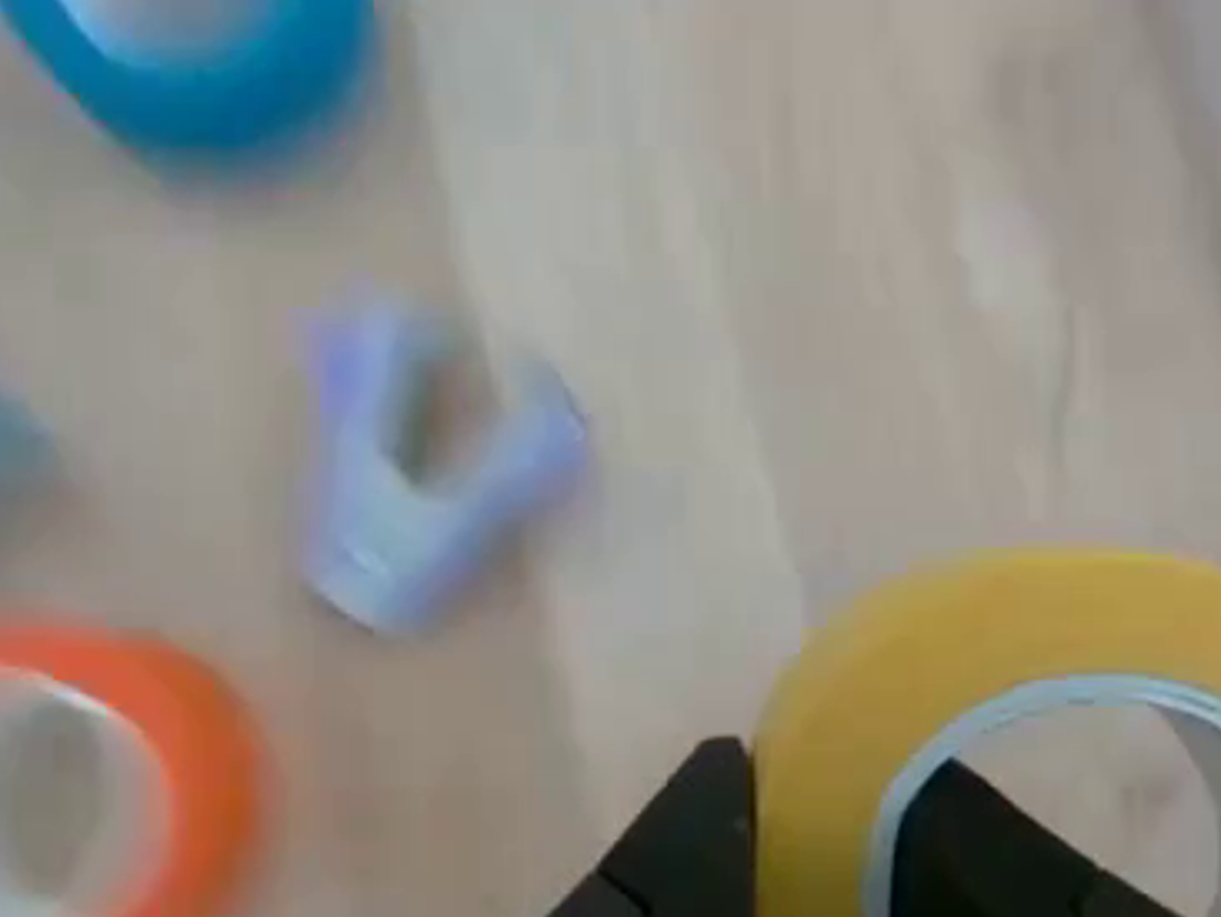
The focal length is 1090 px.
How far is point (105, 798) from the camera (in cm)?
17.1
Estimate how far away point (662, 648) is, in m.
0.199
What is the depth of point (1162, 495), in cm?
20.5
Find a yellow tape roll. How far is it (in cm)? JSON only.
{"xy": [1015, 621], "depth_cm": 9.2}
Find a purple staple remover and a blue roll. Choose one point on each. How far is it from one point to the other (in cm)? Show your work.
Purple staple remover: pixel (408, 535), depth ≈ 18.4 cm
Blue roll: pixel (221, 101), depth ≈ 19.2 cm
Difference across the image ≈ 8.6 cm
Depth difference = 19.2 − 18.4 = 0.8 cm
Straight-line distance = √(difference across the image² + depth difference²) = √(8.6² + 0.8²) = 8.6 cm
